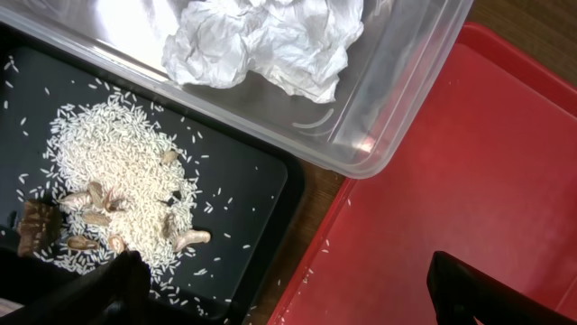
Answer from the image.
How deep is the black tray seen at (243, 181) relative to the fingertips, in the gripper's pointing direction, in inches? Leave out the unit.
6.2
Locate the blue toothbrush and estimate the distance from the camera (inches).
No blue toothbrush visible.
